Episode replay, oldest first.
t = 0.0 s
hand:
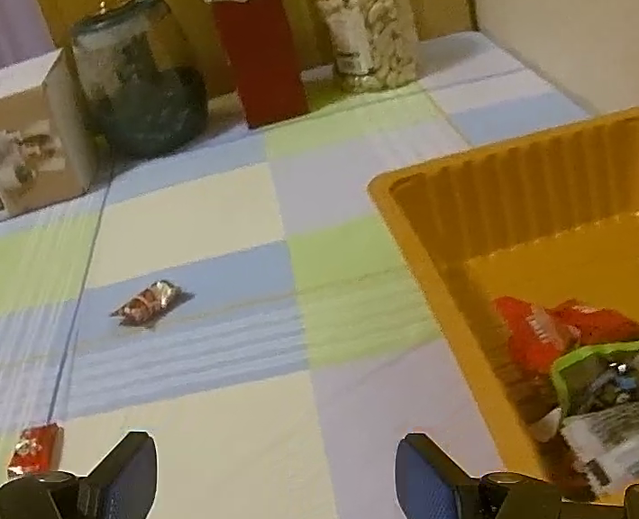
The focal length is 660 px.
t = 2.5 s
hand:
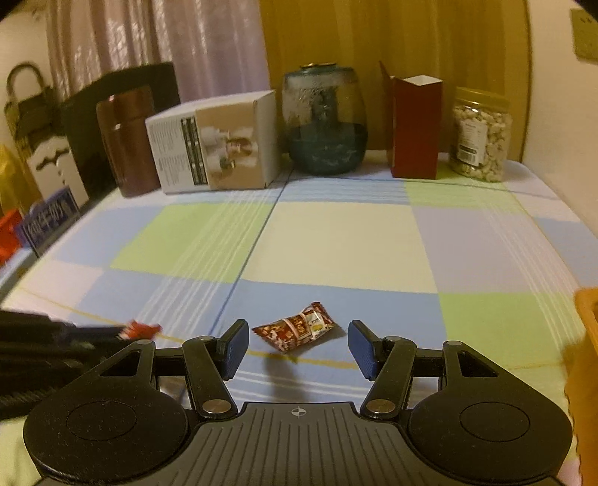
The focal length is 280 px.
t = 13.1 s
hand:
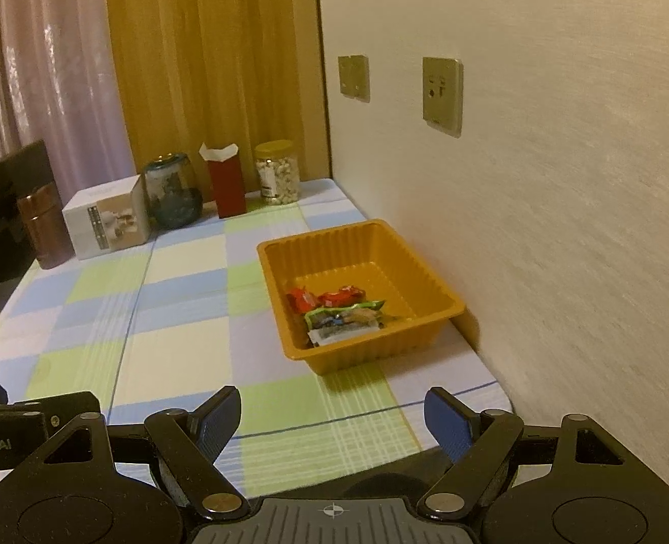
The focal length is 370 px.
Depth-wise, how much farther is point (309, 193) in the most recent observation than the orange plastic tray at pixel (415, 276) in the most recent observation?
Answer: The gap is 0.410 m.
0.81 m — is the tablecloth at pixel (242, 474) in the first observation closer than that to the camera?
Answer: yes
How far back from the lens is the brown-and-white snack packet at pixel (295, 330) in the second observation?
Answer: 0.177 m from the camera.
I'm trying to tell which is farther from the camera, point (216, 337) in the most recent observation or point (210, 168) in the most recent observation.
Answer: The more distant is point (210, 168) in the most recent observation.
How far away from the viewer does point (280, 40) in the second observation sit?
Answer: 0.373 m, roughly.
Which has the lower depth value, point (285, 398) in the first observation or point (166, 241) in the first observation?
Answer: Closer: point (285, 398) in the first observation
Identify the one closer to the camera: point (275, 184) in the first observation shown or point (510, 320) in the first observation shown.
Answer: Point (510, 320) in the first observation shown, it seems.
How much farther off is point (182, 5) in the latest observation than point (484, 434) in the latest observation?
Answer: That's about 0.599 m.
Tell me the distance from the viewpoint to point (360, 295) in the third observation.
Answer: Its depth is about 0.531 m.
